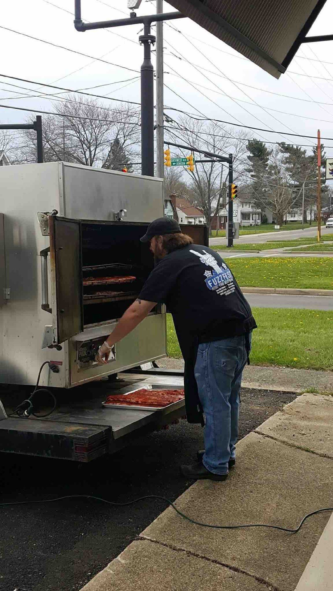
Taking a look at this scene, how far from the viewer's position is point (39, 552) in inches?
133

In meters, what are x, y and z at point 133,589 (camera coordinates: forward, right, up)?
(2.89, -0.16, -1.42)

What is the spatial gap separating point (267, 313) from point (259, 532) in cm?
842

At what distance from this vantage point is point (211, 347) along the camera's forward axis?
4.02 m

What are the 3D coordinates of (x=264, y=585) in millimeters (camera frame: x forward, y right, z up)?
(2930, 477, -1417)

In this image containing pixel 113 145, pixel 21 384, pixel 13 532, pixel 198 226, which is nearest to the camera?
pixel 13 532

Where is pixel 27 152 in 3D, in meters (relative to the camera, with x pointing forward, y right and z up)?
(40.03, -9.28, 9.52)

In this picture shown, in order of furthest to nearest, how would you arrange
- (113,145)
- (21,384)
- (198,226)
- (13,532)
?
1. (113,145)
2. (198,226)
3. (21,384)
4. (13,532)

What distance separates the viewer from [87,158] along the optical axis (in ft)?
146

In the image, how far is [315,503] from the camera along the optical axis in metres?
3.82

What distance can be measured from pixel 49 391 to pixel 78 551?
51.2 inches

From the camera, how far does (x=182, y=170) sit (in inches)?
2452

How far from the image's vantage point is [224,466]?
13.6 ft

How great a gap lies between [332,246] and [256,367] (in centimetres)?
2900

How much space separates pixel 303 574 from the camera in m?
2.92

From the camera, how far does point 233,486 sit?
13.4 feet

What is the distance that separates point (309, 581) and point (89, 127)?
4290 cm

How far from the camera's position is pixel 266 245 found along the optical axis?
39.2 m

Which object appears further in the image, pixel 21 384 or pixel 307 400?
pixel 307 400

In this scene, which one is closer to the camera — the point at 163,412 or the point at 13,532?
the point at 13,532

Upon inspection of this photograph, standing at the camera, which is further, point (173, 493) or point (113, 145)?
point (113, 145)

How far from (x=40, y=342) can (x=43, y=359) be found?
129 mm

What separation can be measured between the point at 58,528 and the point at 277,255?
2673cm
